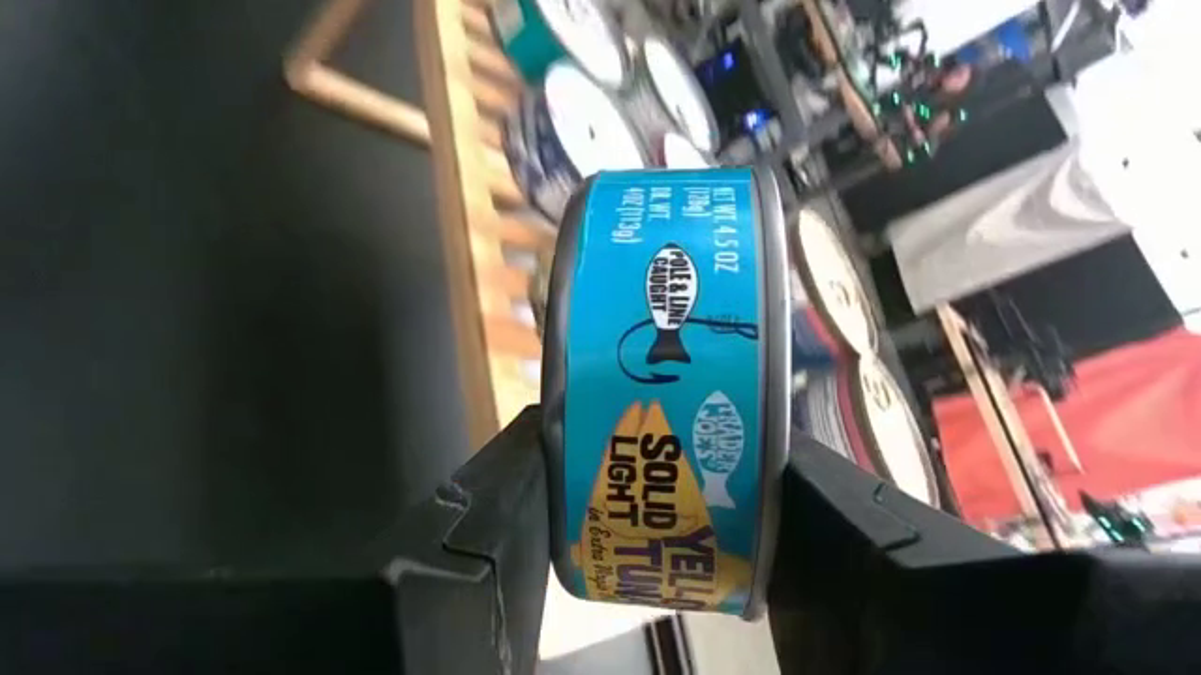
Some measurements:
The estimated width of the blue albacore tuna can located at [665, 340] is 34 millimeters.
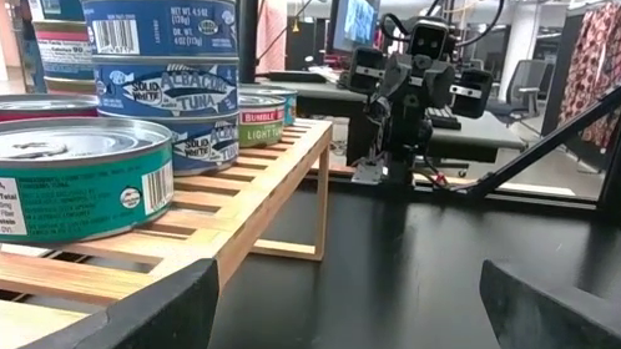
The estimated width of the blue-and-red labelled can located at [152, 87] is 30 millimeters.
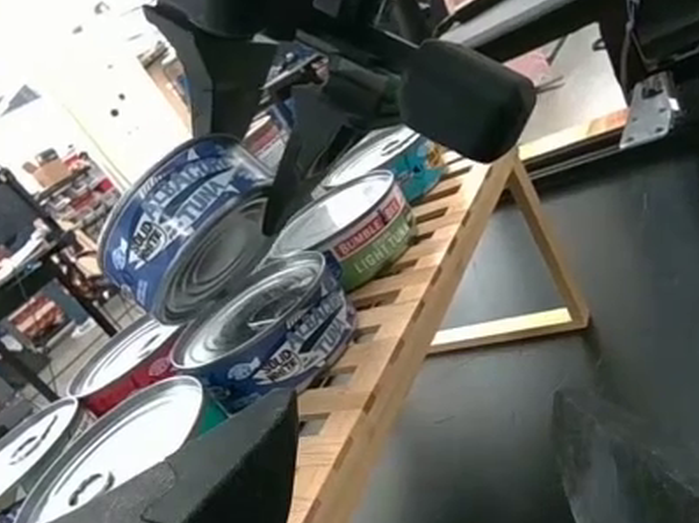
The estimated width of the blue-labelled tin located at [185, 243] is 75 millimeters.
